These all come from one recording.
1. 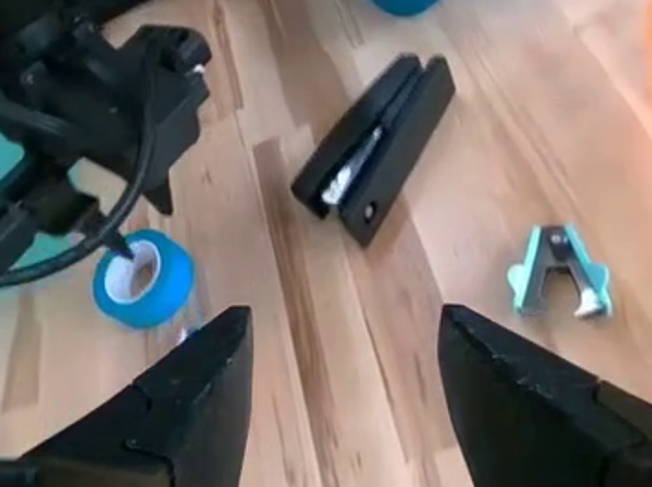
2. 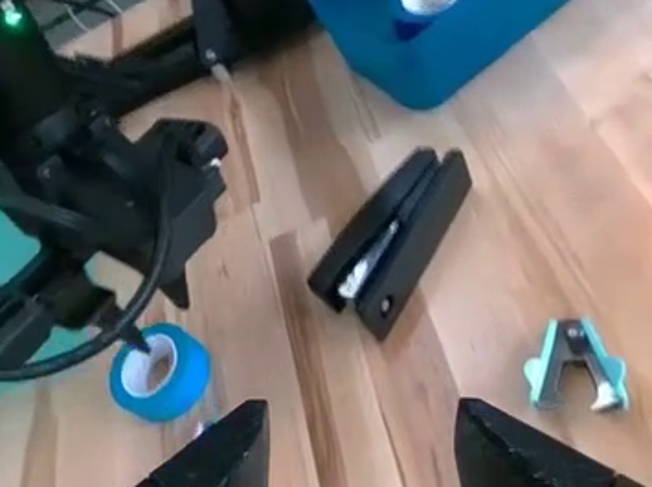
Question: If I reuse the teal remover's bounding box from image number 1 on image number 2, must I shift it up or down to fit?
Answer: down

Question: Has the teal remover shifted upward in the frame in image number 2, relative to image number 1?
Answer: no

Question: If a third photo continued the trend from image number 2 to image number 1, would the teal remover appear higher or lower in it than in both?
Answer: higher

